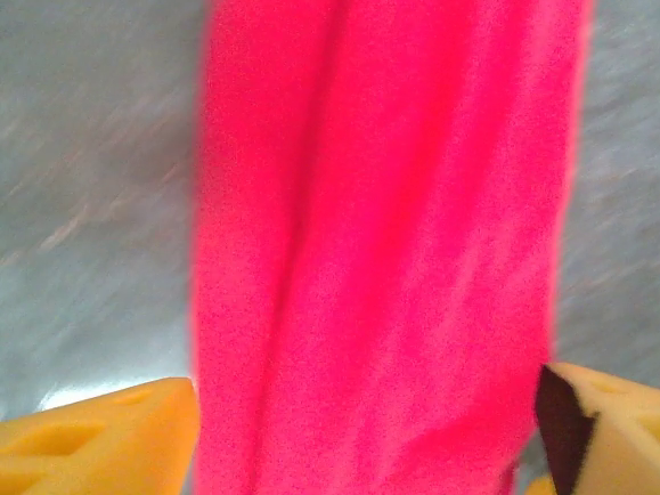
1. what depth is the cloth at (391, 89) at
16.7 cm
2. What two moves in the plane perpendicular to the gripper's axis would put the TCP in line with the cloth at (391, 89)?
right: 0.9 cm, up: 4.4 cm
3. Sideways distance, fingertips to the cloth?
right: 0.9 cm
